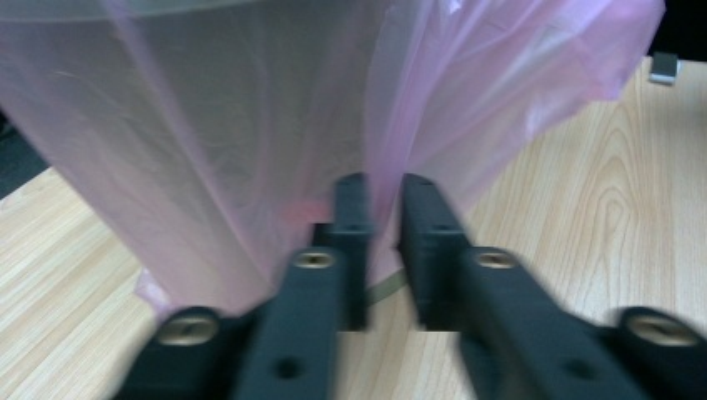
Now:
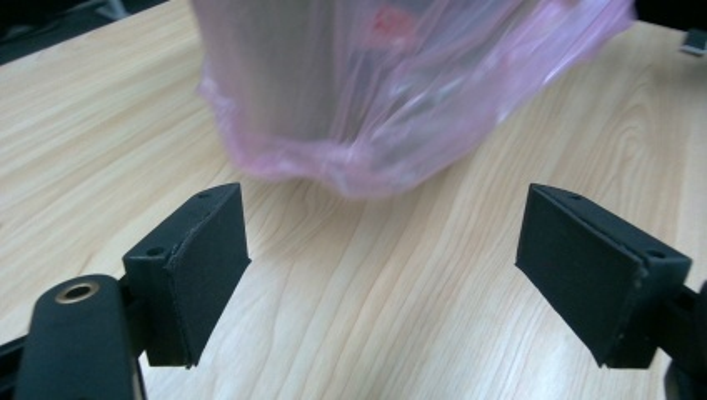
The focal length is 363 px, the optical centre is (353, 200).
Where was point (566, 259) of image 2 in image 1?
on the gripper
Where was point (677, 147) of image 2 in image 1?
[662, 206]
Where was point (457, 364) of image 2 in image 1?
out of view
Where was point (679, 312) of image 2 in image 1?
on the gripper
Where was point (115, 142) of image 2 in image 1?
[78, 301]
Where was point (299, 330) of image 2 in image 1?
out of view
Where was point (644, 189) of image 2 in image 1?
[633, 268]
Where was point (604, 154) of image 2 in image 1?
[585, 228]
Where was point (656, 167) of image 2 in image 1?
[643, 236]
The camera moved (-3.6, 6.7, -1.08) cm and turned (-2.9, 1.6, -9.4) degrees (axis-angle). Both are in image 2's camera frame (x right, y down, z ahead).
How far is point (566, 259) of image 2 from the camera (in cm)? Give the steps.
Same point in image 1: it moves with the camera, so can't triangulate
Estimated depth: about 7.4 cm
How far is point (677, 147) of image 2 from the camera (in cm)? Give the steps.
Same point in image 1: (662, 206)
Lens distortion: small
Corrected for the turn = (662, 206) rotated by (2.9, -1.6, 9.4) degrees = (641, 236)
Parallax in y = 236 - 147 = 89 px
Pixels from centre = 236 - 200 = 36 px
Depth = (focal length * move down - pixels from centre * move ahead) / parallax = (363 * 6.7 - 36 * (-1.08)) / 89 = (2432.1 - (-38.88)) / 89 = 2470.98 / 89 = 27.8 cm
